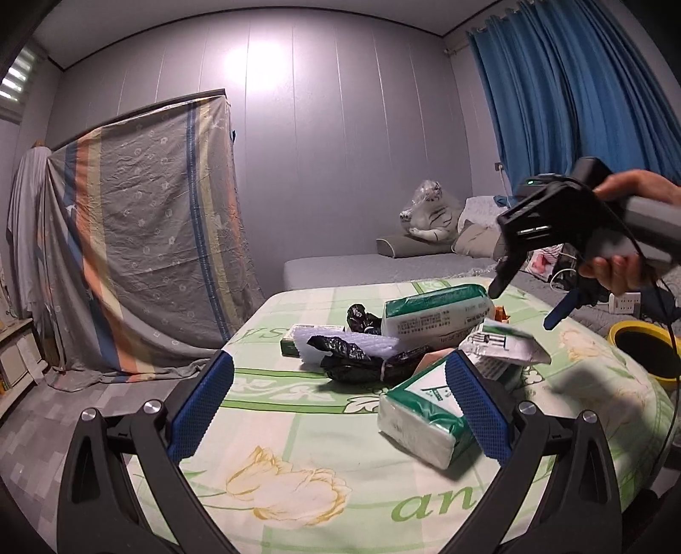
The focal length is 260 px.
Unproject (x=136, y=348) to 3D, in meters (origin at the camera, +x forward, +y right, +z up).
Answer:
(1.237, -1.287, -0.451)

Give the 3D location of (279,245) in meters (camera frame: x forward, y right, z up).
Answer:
(1.996, -0.476, 0.244)

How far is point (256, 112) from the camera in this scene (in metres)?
1.704

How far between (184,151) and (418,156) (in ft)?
6.356

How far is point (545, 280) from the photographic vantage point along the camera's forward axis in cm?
106.6

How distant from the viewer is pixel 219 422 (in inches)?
10.00

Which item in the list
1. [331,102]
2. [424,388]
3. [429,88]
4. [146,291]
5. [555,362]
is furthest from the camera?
[429,88]

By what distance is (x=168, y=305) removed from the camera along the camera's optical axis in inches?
50.95

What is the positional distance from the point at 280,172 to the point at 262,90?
0.760 m

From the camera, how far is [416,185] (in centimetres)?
221.4

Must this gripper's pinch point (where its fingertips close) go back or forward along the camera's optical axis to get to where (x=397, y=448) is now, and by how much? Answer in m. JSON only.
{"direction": "forward", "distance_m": 0.078}

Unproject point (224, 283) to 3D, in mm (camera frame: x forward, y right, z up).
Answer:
(1390, -664, -35)

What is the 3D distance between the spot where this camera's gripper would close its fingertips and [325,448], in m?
0.162

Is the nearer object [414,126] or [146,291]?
[146,291]

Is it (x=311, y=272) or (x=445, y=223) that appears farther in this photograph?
(x=445, y=223)

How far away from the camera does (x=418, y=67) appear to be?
1.970 meters

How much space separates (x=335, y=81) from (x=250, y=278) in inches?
71.07

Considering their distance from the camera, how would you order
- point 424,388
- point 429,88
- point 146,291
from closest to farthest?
point 424,388, point 146,291, point 429,88

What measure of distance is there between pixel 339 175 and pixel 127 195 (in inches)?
62.02

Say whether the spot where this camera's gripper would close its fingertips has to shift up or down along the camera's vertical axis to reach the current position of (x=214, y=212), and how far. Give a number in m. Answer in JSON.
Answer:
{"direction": "up", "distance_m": 0.393}

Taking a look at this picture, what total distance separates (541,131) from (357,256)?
1.856m

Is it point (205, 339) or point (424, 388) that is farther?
point (205, 339)

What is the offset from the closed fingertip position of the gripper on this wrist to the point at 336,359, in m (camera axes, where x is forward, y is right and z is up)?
(0.184, -0.004, -0.068)

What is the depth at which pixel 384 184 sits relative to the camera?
2.125m

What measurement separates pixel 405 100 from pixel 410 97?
8.1 cm

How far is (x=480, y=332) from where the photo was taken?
212 mm

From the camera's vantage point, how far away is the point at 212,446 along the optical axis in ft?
0.701
